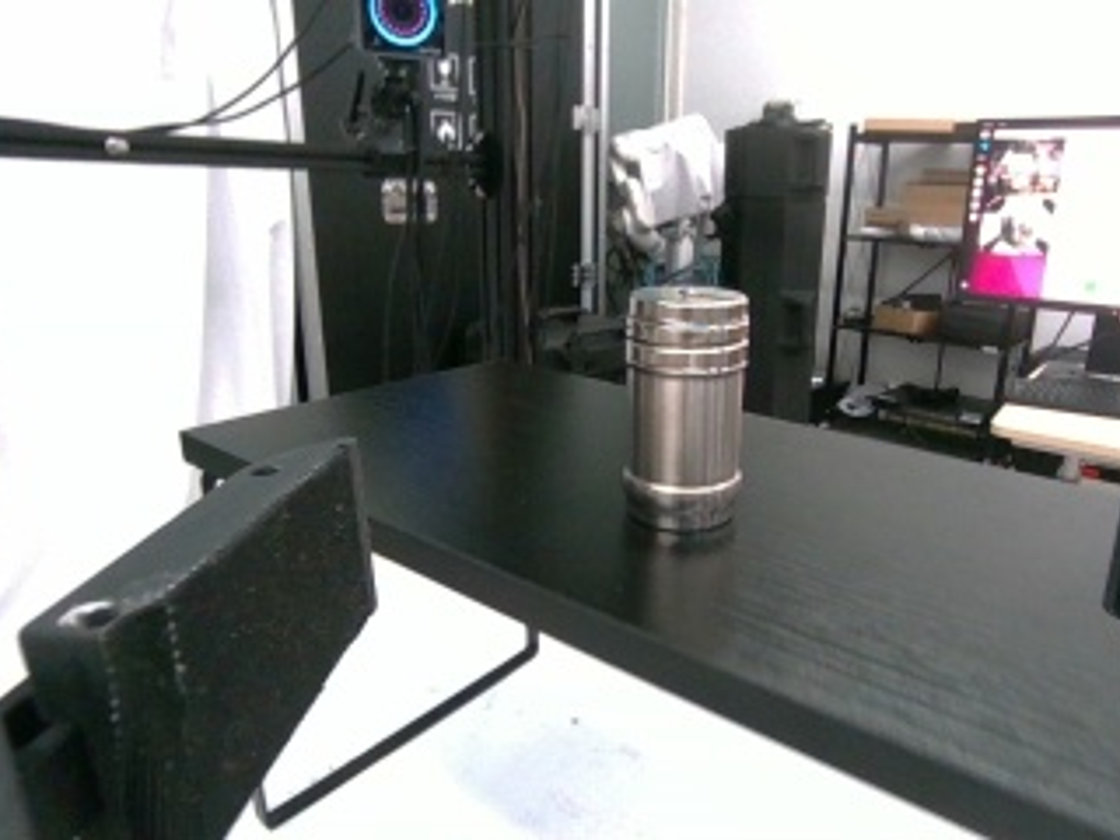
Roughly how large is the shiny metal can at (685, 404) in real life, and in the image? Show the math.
Real size ≈ 8.2 cm
Endpoints: (683, 530), (688, 289)
Size in pixels = √((688 - 683)² + (530 - 289)²) = 241 px
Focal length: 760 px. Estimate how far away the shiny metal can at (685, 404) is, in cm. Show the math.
Depth = focal length · real size / size in pixels = 760 · 8.2 / 241 = 25.9 cm
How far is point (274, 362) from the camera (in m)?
1.844
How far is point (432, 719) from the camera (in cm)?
48.2
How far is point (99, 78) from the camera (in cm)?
152.2
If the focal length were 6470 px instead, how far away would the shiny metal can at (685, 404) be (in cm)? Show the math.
Depth = focal length · real size / size in pixels = 6470 · 8.2 / 241 = 220.1 cm
